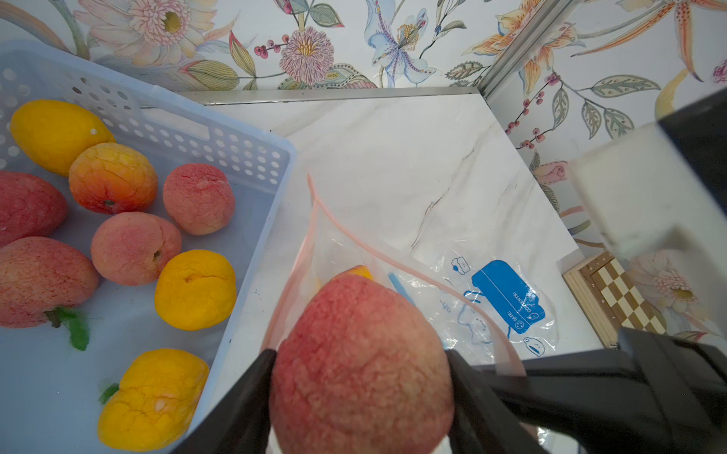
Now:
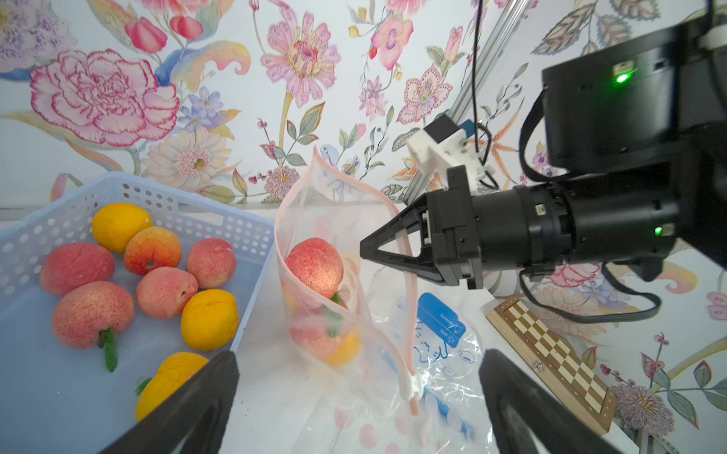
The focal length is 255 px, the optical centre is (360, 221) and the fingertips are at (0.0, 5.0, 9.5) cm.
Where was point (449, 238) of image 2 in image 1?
out of view
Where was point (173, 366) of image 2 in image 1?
[136, 383]
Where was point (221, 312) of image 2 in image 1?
[205, 293]
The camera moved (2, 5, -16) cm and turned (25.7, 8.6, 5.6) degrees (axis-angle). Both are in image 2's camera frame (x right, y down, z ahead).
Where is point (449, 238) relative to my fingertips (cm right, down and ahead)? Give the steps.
In image 1: out of view, so can't triangulate
Depth ≈ 16.2 cm
Right of the camera = (x - centre x) * depth / focal length = (449 - 360) * 16.2 / 255 = 5.7 cm
Down from the camera = (y - centre y) * depth / focal length = (238 - 221) * 16.2 / 255 = 1.1 cm
From the fingertips = (right, down, depth) - fingertips = (5.7, 1.1, 16.2) - (0.0, 5.0, 9.5) = (5.7, -3.9, 6.7) cm
Between the fingers? no
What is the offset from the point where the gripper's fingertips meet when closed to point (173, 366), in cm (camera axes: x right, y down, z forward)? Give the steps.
In image 1: (136, 383)
Lens distortion: small
Corrected for the turn = (136, 383) rotated by (-25.7, -8.6, -5.6) degrees = (-127, 791)
Disparity in y = 791 - 366 = 425 px
Pixels from centre = 791 - 221 = 570 px
Depth = (focal length * move down - pixels from centre * move ahead) / disparity = (255 * 5 - 570 * (-16)) / 425 = (1275 - (-9120)) / 425 = 10395 / 425 = 24.5 cm
Right of the camera ≈ -18.0 cm
Down from the camera ≈ 13.1 cm
From the fingertips = (right, down, depth) - fingertips = (-18.0, 13.1, 24.5) - (0.0, 5.0, 9.5) = (-18.0, 8.1, 15.0) cm
Between the fingers? no
